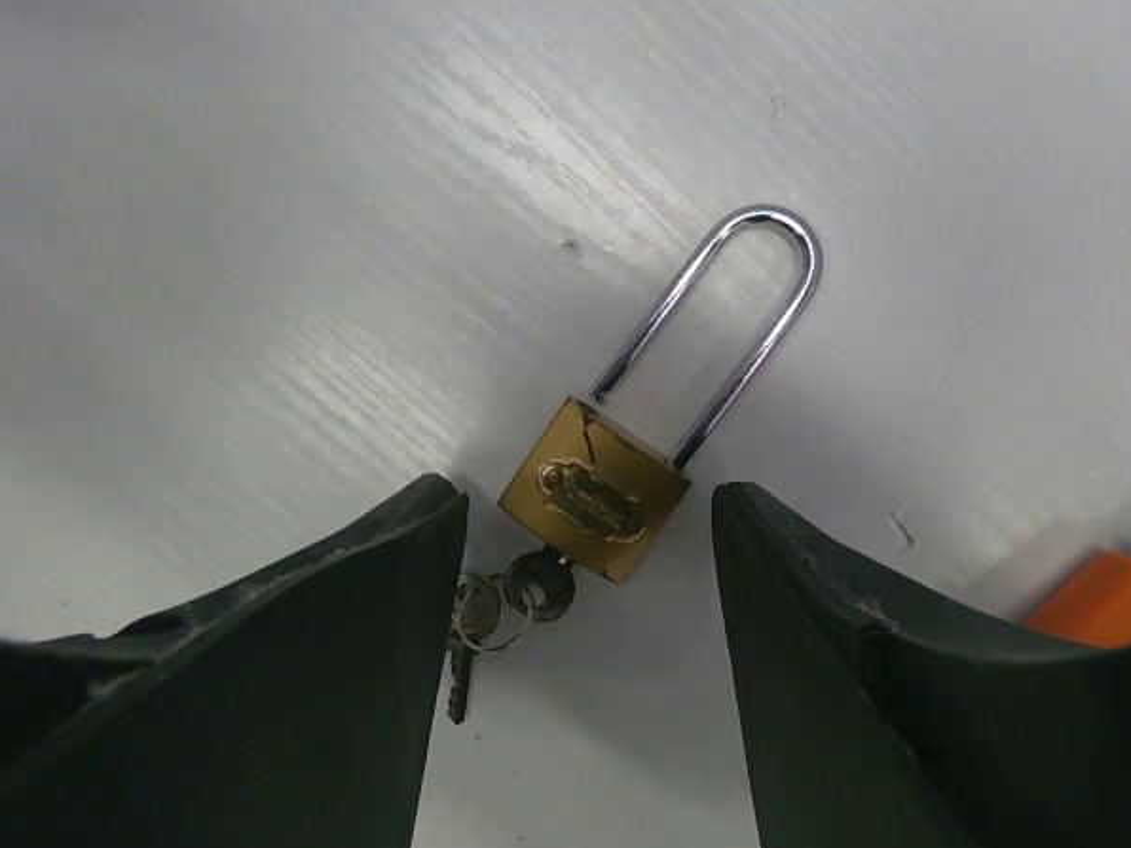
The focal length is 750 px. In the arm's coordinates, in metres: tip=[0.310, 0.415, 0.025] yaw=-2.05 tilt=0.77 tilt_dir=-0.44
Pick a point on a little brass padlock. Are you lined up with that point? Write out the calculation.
Little brass padlock: at (593, 490)
Going straight down, the gripper lands at: (586, 493)
Gap right in the picture ≈ 0.002 m
Gap up in the picture ≈ 0.002 m
Picture right, in the arm's axes = (cos(yaw), sin(yaw)) = (cos(-2.05), sin(-2.05)) = (-0.461, -0.887)
Picture up, in the arm's axes = (-sin(yaw), cos(yaw)) = (0.887, -0.461)
Move = gap right · picture right + gap up · picture up = 0.002 · (-0.461, -0.887) + 0.002 · (0.887, -0.461) = (0.001, -0.003) m
Target = tip + move = (0.310, 0.415) + (0.001, -0.003) = (0.311, 0.412) m
Distance to move = √(0.001² + (-0.003)²) = 0.003 m
Lined up (within 0.02 m)? 0.003 < 0.02, so yes
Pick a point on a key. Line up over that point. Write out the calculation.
Key: at (479, 600)
Going straight down, the gripper lands at: (586, 493)
Gap right in the picture ≈ -0.022 m
Gap up in the picture ≈ -0.024 m
Picture right, in the arm's axes = (cos(yaw), sin(yaw)) = (cos(-2.05), sin(-2.05)) = (-0.461, -0.887)
Picture up, in the arm's axes = (-sin(yaw), cos(yaw)) = (0.887, -0.461)
Move = gap right · picture right + gap up · picture up = -0.022 · (-0.461, -0.887) + (-0.024) · (0.887, -0.461) = (-0.011, 0.031) m
Target = tip + move = (0.310, 0.415) + (-0.011, 0.031) = (0.299, 0.446) m
Distance to move = √((-0.011)² + 0.031²) = 0.033 m
Already lined up (within 0.02 m)? 0.033 ≥ 0.02, so no
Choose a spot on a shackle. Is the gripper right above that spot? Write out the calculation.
Shackle: at (782, 221)
Going straight down, the gripper lands at: (586, 493)
Gap right in the picture ≈ 0.038 m
Gap up in the picture ≈ 0.055 m
Picture right, in the arm's axes = (cos(yaw), sin(yaw)) = (cos(-2.05), sin(-2.05)) = (-0.461, -0.887)
Picture up, in the arm's axes = (-sin(yaw), cos(yaw)) = (0.887, -0.461)
Move = gap right · picture right + gap up · picture up = 0.038 · (-0.461, -0.887) + 0.055 · (0.887, -0.461) = (0.031, -0.059) m
Target = tip + move = (0.310, 0.415) + (0.031, -0.059) = (0.341, 0.356) m
Distance to move = √(0.031² + (-0.059)²) = 0.067 m
Lined up (within 0.02 m)? 0.067 ≥ 0.02, so no
